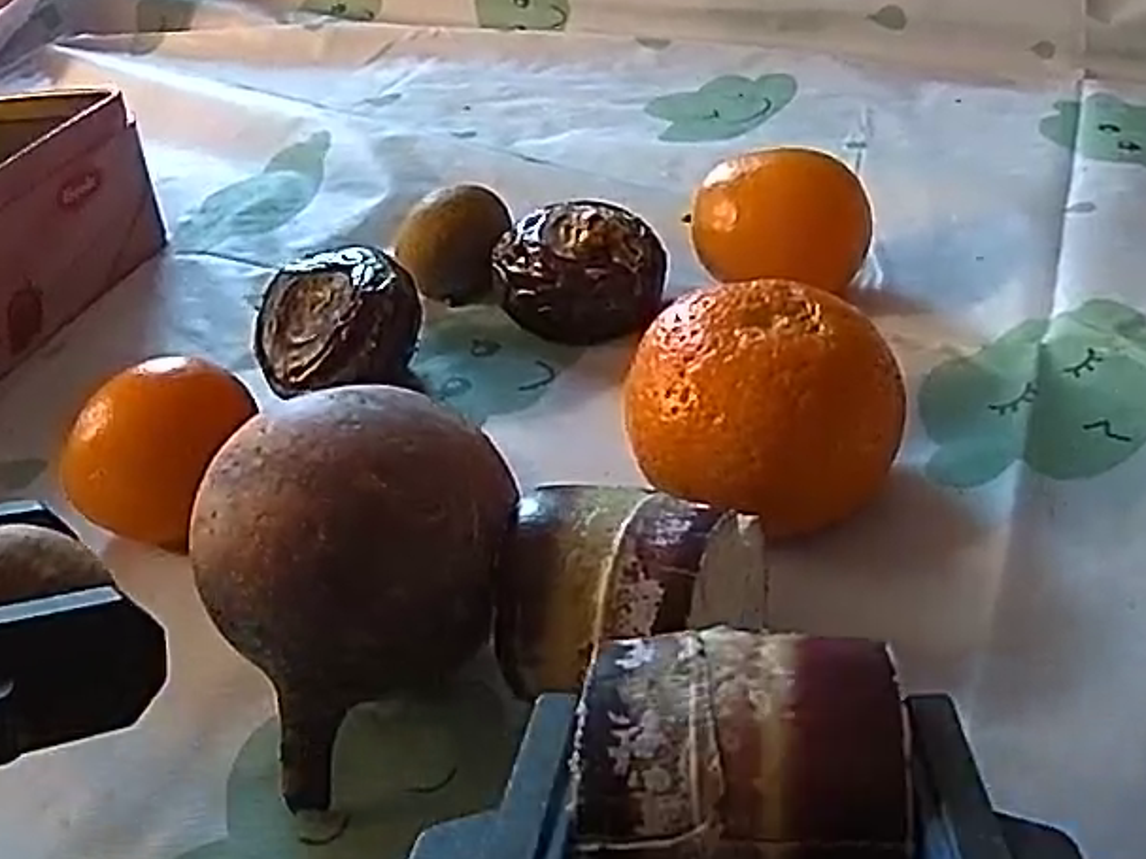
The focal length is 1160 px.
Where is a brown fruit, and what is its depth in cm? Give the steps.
Position in the image: (578, 272)
Endpoints: (493, 271), (665, 271)
Span in the image = 665 - 493 = 172 px
Real span: about 3.7 cm
Distance from the camera = focal length * real span / span in the image = 1160 * 3.7 / 172 = 25.0 cm
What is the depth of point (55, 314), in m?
0.27
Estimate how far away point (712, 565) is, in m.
0.15
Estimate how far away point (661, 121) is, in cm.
35.5
